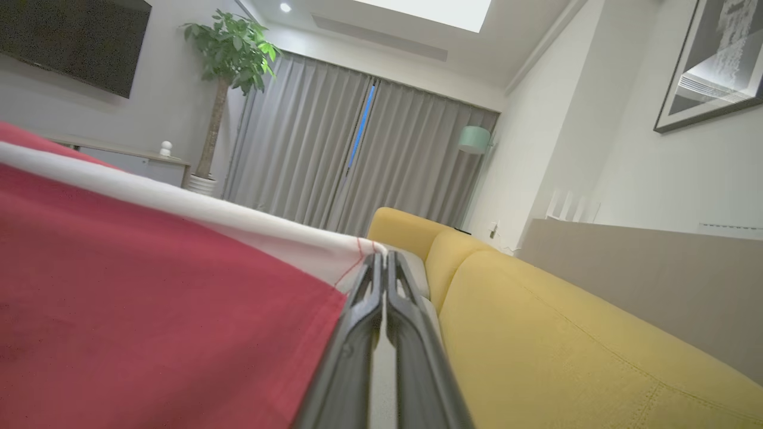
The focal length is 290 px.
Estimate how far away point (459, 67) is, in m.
3.094
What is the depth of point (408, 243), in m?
2.617
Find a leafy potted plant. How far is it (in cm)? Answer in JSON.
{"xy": [229, 47], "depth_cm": 257.3}
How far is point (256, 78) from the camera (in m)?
2.778
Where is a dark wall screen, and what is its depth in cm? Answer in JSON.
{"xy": [71, 41], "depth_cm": 165.4}
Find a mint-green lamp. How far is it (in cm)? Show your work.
Position in the image: (475, 139)
Edge pixels: (460, 135), (488, 144)
Size in pixels = sqrt((488 - 460)**2 + (144 - 135)**2) = 29 px
Actual size ~ 28.1 cm
Depth = focal length * actual size / size in pixels = 290 * 28.1 / 29 = 281.0 cm
